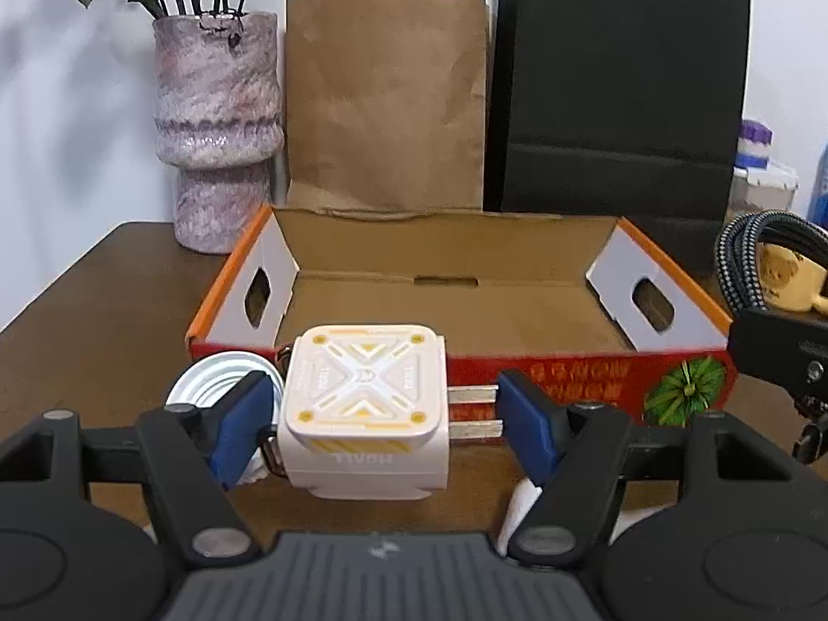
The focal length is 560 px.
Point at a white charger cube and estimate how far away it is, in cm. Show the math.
Position in the image: (361, 427)
Edge pixels: (280, 412), (447, 412)
Size in the image = 447 - 280 = 167 px
Real size: about 4.0 cm
Distance from the camera = focal length * real size / size in the image = 560 * 4.0 / 167 = 13.4 cm
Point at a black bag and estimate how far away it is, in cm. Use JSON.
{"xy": [622, 54], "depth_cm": 46.7}
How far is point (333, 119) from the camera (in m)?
0.55
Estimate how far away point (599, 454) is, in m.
0.08
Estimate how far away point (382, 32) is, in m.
0.52
